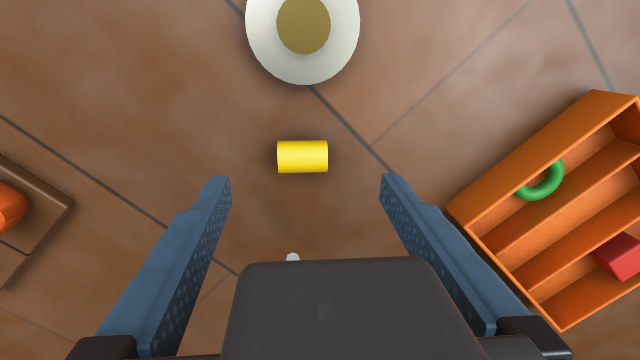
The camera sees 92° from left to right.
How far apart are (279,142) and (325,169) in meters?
0.032

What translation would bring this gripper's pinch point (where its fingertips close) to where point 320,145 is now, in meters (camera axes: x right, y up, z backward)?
(0.007, 0.025, -0.018)

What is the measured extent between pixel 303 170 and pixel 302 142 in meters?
0.017

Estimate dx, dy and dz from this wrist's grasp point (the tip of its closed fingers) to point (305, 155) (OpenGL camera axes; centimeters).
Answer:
(-0.2, 1.9, -1.5)

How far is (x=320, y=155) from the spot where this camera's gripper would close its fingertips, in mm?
26

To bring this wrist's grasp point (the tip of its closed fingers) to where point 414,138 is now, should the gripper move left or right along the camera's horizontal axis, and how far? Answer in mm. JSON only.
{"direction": "right", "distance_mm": 70}

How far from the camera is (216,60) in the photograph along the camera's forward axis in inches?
6.92

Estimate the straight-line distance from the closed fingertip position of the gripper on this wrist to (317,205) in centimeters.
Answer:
5.3

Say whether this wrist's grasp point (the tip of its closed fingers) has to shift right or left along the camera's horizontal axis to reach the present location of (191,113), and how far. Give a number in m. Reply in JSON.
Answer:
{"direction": "left", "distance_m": 0.071}

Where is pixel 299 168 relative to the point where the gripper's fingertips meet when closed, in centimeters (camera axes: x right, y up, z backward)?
(-0.5, 1.1, -1.8)

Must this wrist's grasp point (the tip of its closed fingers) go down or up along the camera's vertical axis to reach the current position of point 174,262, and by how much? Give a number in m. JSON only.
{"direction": "down", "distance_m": 0.021}

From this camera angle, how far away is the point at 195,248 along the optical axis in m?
0.105

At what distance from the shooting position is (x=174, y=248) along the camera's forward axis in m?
0.103

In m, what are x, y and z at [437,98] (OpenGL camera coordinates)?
(0.074, 0.052, -0.195)

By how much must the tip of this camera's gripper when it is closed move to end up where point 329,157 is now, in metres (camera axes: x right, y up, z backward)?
(0.013, 0.020, -0.037)

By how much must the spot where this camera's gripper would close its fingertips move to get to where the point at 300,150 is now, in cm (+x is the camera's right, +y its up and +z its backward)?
(-0.5, 2.2, -1.5)

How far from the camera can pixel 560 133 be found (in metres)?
0.194

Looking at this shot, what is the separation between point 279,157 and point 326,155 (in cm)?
2.8

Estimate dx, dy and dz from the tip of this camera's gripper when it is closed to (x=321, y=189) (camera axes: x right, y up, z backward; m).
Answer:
(0.008, -0.002, -0.046)

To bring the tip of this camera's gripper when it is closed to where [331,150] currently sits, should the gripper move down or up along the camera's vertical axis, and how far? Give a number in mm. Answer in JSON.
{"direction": "up", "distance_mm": 24}
